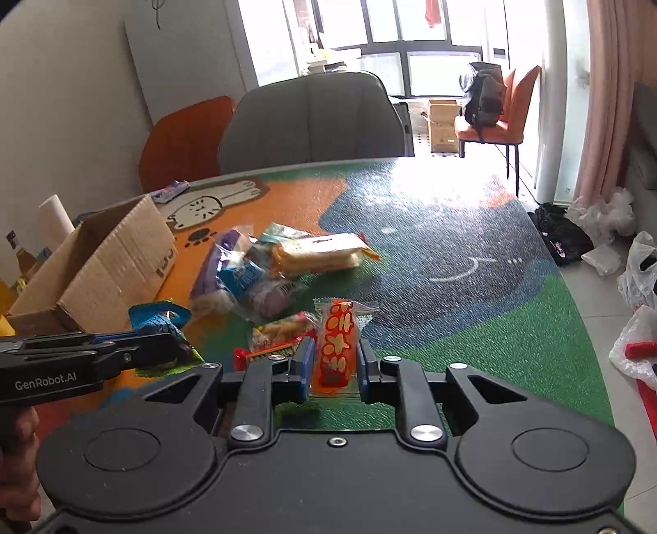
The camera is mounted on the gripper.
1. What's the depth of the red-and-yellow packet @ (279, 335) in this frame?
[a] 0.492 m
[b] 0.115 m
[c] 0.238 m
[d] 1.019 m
c
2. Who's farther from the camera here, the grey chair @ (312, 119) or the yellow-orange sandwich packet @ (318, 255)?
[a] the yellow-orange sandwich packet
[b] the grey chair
b
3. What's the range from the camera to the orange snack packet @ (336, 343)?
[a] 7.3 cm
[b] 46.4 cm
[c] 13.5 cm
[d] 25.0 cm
c
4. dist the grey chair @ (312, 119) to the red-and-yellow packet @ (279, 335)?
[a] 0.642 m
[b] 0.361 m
a
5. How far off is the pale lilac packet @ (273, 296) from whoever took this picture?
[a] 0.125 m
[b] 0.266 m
b
